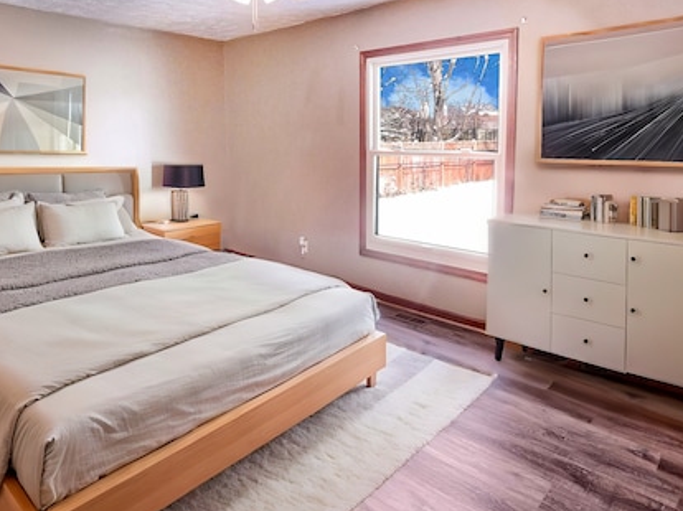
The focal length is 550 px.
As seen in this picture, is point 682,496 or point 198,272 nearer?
point 682,496

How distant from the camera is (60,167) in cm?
461

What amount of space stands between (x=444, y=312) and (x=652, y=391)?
1.53m

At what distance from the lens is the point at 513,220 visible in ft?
11.4

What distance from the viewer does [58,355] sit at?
1.96 m

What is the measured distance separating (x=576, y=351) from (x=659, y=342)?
42 centimetres

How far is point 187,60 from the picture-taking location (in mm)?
5539

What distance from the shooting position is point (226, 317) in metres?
2.49

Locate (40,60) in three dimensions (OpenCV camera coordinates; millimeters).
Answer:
(-2410, -1551, 4432)

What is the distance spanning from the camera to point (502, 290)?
11.5 ft

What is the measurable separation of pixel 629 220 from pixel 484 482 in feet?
6.20

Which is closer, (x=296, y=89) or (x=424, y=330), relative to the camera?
(x=424, y=330)

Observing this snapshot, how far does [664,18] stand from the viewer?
10.6ft

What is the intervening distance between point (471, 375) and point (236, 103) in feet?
12.7

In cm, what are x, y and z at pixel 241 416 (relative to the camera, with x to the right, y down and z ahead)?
(-40, 64, 212)

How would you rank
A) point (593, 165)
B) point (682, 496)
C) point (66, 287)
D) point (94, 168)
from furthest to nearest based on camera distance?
point (94, 168)
point (593, 165)
point (66, 287)
point (682, 496)

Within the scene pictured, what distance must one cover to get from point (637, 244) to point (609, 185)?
66 cm

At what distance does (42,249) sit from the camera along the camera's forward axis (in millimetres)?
3786

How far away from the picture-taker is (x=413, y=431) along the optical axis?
268 centimetres

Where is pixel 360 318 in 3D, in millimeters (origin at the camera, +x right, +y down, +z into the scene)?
(97, 345, 2952)

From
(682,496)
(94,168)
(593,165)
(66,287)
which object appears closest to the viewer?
(682,496)

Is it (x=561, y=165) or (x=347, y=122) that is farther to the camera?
(x=347, y=122)

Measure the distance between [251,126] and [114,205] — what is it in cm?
185
